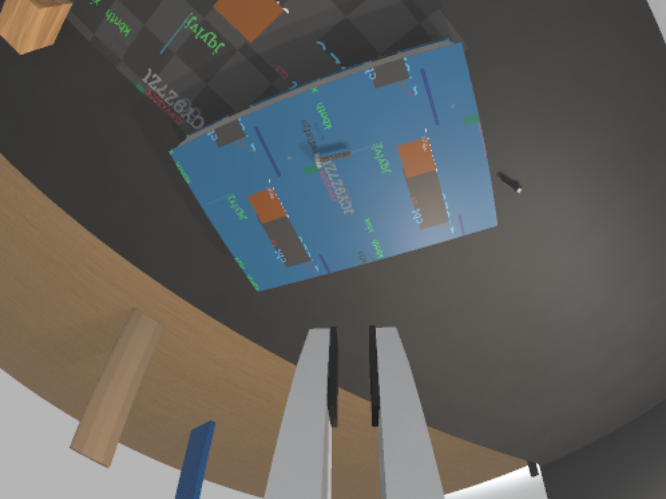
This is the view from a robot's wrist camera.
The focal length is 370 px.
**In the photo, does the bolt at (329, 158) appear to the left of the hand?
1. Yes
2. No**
1. Yes

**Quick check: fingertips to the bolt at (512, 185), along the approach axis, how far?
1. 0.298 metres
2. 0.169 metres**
2. 0.169 metres

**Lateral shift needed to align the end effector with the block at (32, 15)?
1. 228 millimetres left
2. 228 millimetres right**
1. 228 millimetres left

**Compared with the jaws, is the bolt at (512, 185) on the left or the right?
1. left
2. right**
2. right

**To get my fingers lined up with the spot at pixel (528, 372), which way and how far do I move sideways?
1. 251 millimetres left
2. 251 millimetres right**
2. 251 millimetres right

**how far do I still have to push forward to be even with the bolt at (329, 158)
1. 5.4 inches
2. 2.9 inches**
1. 5.4 inches

